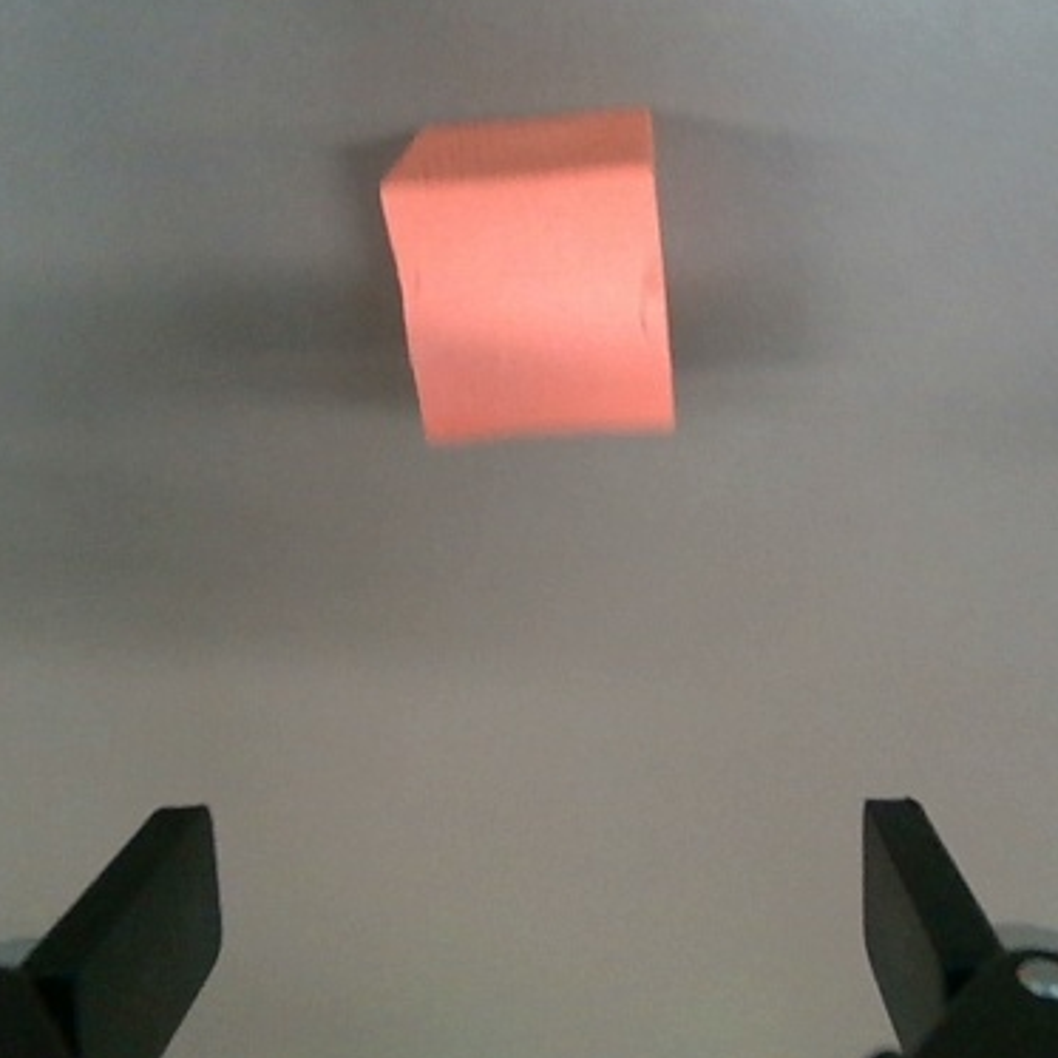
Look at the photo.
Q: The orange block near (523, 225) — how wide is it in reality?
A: approx. 59 mm
